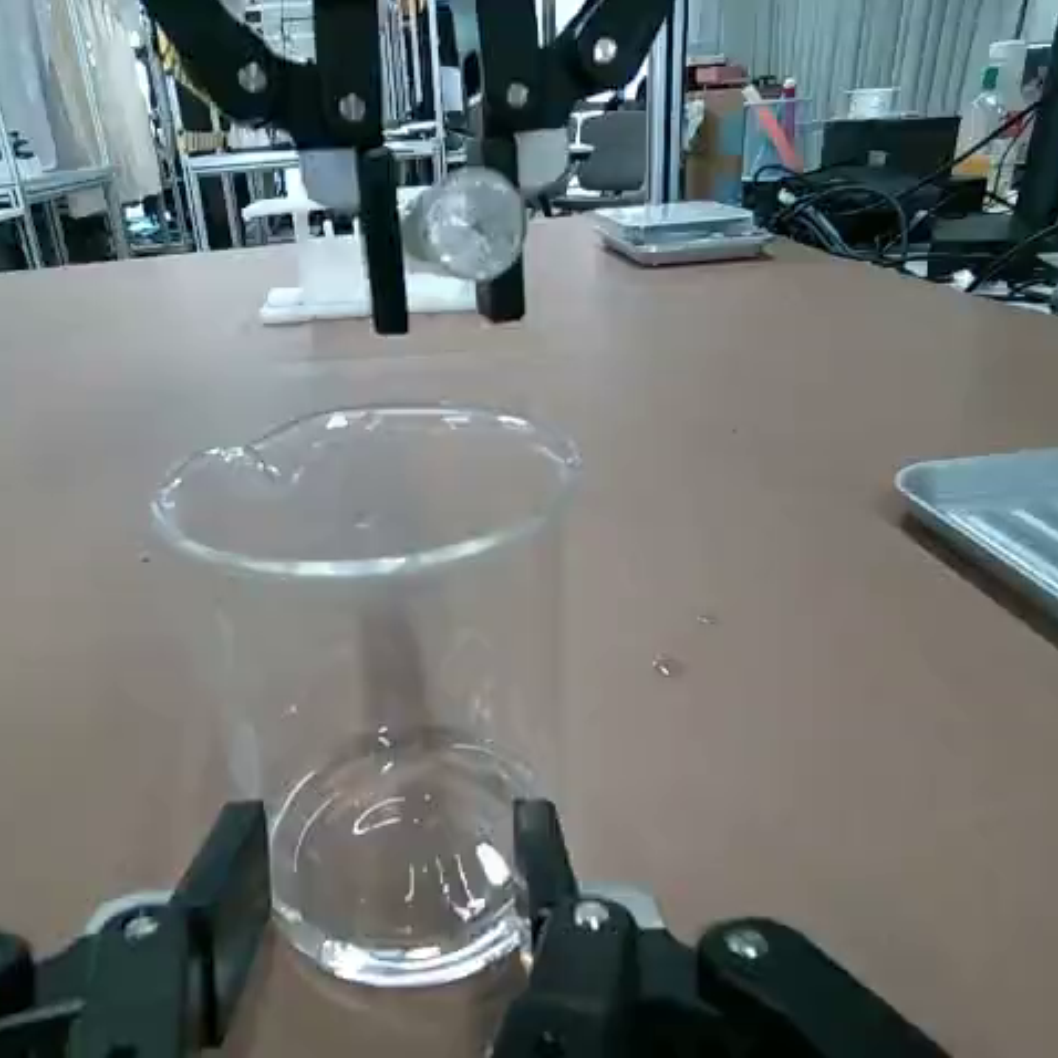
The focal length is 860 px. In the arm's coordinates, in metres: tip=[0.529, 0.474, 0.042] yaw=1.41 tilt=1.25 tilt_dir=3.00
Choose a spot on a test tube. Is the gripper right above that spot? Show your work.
Test tube: at (465, 222)
Going straight down, the gripper lands at: (411, 955)
Gap right in the picture ≈ 0.020 m
Gap up in the picture ≈ 0.137 m
Picture right, in the arm's axes = (cos(yaw), sin(yaw)) = (cos(1.41), sin(1.41)) = (0.160, 0.987)
Picture up, in the arm's axes = (-sin(yaw), cos(yaw)) = (-0.987, 0.160)
Move = gap right * picture right + gap up * picture up = 0.020 * (0.160, 0.987) + 0.137 * (-0.987, 0.160) = (-0.132, 0.042) m
Goal = tip + move = (0.529, 0.474) + (-0.132, 0.042) = (0.397, 0.516) m
Distance to move = sqrt((-0.132)^2 + 0.042^2) = 0.139 m
Lined up (within 0.02 m)? 0.139 >= 0.02, so no
